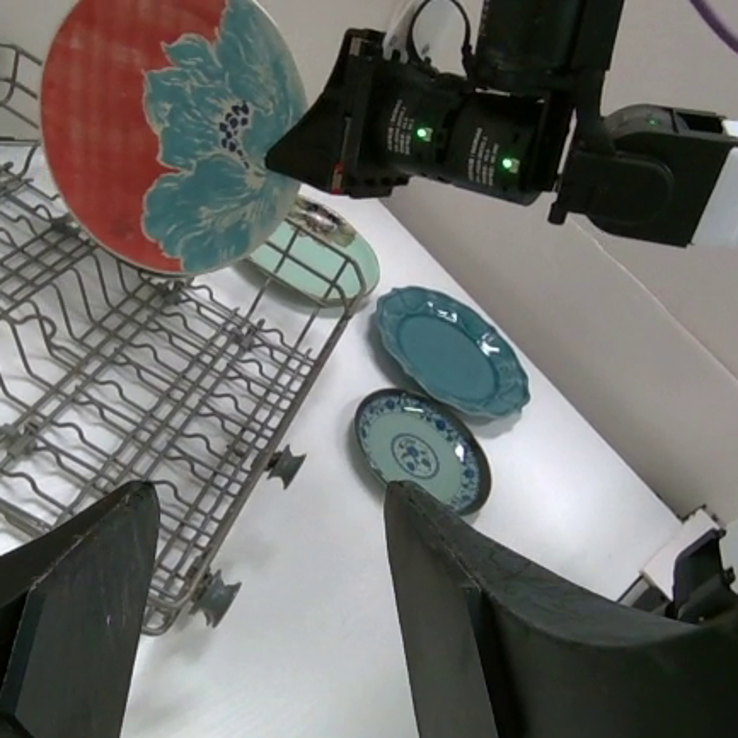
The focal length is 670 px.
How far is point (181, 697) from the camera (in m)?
0.41
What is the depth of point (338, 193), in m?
0.44
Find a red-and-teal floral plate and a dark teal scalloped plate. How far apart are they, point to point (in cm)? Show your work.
Red-and-teal floral plate: at (172, 128), depth ≈ 49.9 cm
Dark teal scalloped plate: at (452, 348), depth ≈ 79.6 cm
Difference across the image ≈ 31.1 cm
Depth difference = 79.6 − 49.9 = 29.7 cm
Straight-line distance = √(difference across the image² + depth difference²) = √(31.1² + 29.7²) = 43.0 cm
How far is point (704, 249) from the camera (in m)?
0.74
